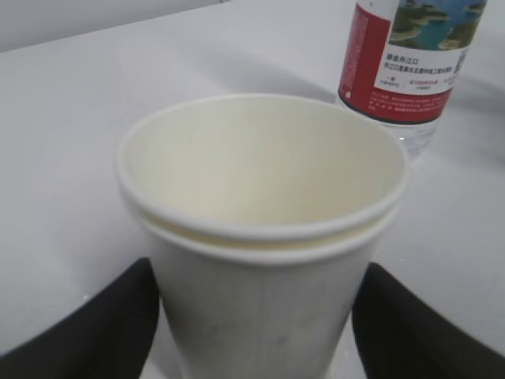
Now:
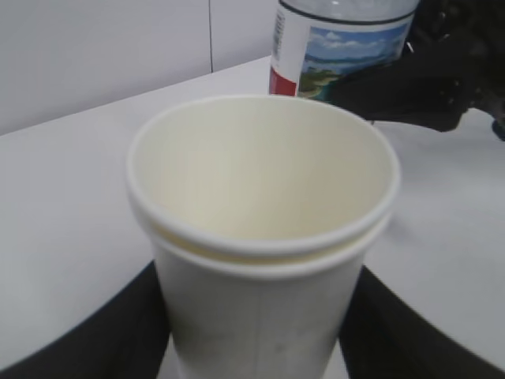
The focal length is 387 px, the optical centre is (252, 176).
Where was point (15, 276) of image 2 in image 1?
[13, 192]
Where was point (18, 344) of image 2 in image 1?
[16, 258]
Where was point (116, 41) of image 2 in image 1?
out of view
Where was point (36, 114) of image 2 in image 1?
[36, 38]
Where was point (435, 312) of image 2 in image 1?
[474, 241]
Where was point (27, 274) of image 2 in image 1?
[26, 190]
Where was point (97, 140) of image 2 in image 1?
[101, 64]
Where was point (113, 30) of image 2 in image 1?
out of view
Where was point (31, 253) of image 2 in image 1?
[31, 170]
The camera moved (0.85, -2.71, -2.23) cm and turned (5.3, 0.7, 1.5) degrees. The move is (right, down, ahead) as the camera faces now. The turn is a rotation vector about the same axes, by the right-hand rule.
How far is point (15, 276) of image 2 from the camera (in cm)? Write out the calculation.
In image 1: (13, 192)
Lens distortion: small
With the camera's turn undone = (13, 192) rotated by (-5.3, -0.7, -1.5) degrees = (5, 235)
Disparity in y = 235 - 276 = -41 px
Pixels from centre = 235 - 176 = 59 px
Depth = (focal length * move down - pixels from centre * move ahead) / disparity = (387 * (-2.71) - 59 * (-2.23)) / (-41) = (-1048.77 - (-131.57)) / (-41) = -917.2 / (-41) = 22.4 cm
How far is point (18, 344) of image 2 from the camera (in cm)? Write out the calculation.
In image 1: (16, 258)
Lens distortion: small
With the camera's turn undone = (16, 258) rotated by (-5.3, -0.7, -1.5) degrees = (6, 304)
Disparity in y = 304 - 344 = -40 px
Pixels from centre = 304 - 176 = 128 px
Depth = (focal length * move down - pixels from centre * move ahead) / disparity = (387 * (-2.71) - 128 * (-2.23)) / (-40) = (-1048.77 - (-285.44)) / (-40) = -763.33 / (-40) = 19.1 cm
